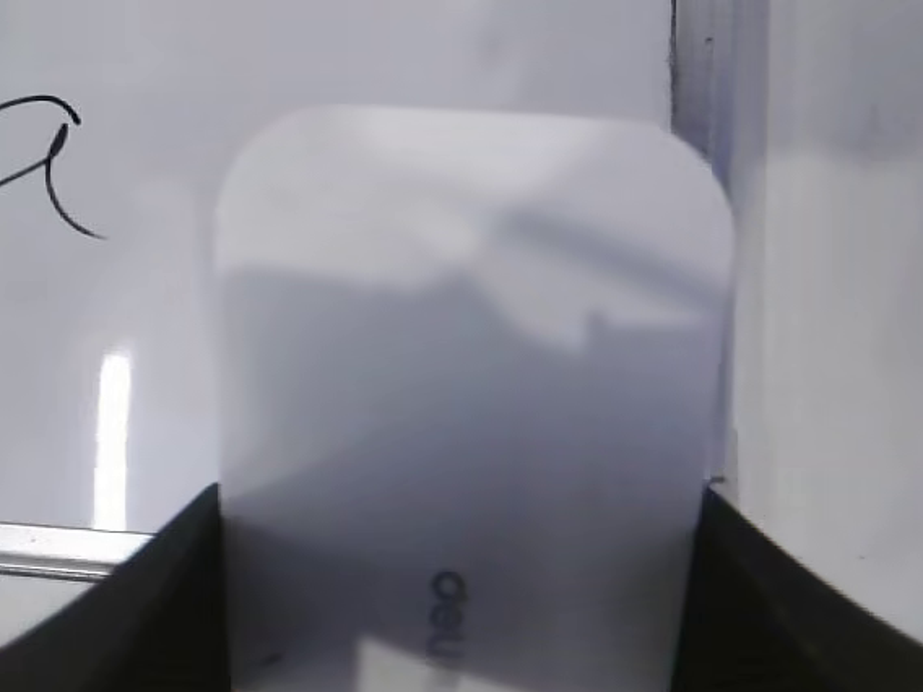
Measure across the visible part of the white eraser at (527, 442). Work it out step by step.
Physical size: about 6.2 cm
Edges: (223, 442), (710, 442)
Size in pixels = 710 - 223 = 487 px
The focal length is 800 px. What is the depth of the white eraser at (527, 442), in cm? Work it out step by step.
Distance from the camera = focal length * physical size / size in pixels = 800 * 6.2 / 487 = 10.2 cm
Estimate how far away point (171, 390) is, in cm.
28.6
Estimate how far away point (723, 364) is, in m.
0.255
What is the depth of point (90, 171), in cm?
29.4
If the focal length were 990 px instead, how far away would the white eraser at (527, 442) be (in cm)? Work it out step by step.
Distance from the camera = focal length * physical size / size in pixels = 990 * 6.2 / 487 = 12.6 cm
